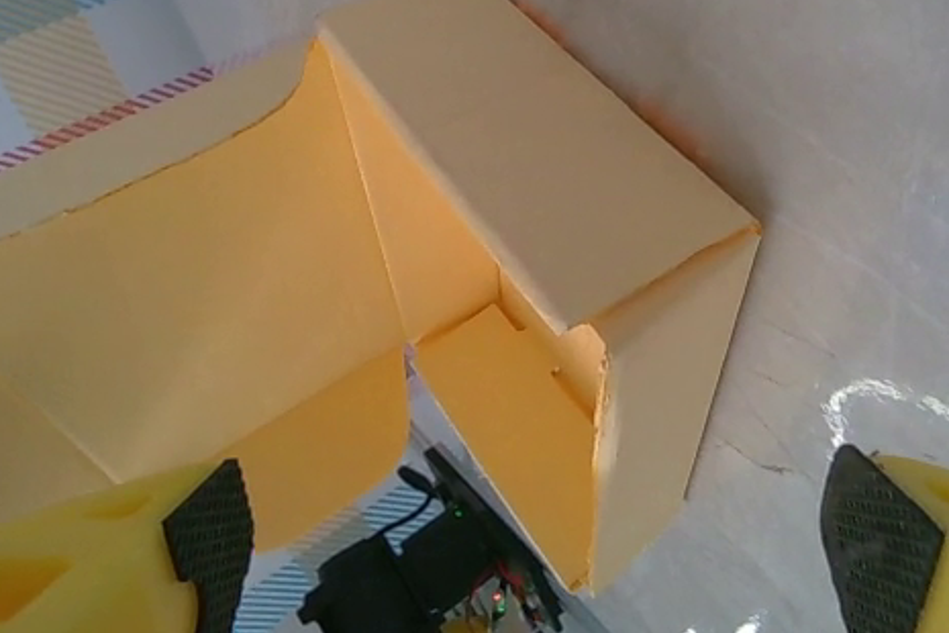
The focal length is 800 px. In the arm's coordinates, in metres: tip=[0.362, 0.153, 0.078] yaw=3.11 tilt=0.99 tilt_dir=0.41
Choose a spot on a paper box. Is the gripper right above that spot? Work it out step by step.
Paper box: pixel (439, 150)
Where the gripper would land: (911, 227)
Error right in the image ≈ -0.071 m
Error up in the image ≈ -0.014 m (measured parallel to the ground, though from here the point appears above the landing spot)
Image right, in the arm's axes = (cos(yaw), sin(yaw)) = (cos(3.11), sin(3.11)) = (-1.000, 0.032)
Image up, in the arm's axes = (-sin(yaw), cos(yaw)) = (-0.032, -1.000)
Move = error right * image right + error up * image up = -0.071 * (-1.000, 0.032) + (-0.014) * (-0.032, -1.000) = (0.071, 0.012) m
New position = tip + move = (0.362, 0.153) + (0.071, 0.012) = (0.433, 0.165) m
Length of the move = sqrt(0.071^2 + 0.012^2) = 0.072 m
Lined up (within 0.02 m)? 0.072 >= 0.02, so no
